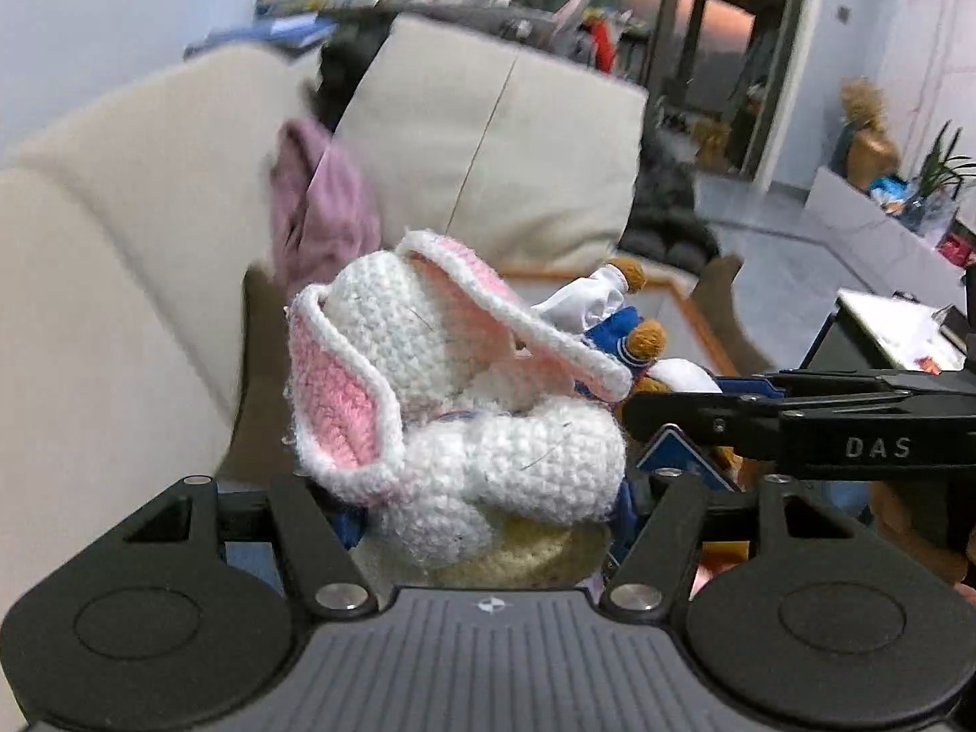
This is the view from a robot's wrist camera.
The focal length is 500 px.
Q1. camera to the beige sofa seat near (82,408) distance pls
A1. I'd say 9.2 inches.

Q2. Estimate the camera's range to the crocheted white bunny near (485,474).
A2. It's roughly 3.9 inches from the lens.

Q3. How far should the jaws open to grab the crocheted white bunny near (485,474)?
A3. The crocheted white bunny near (485,474): about 2.4 inches.

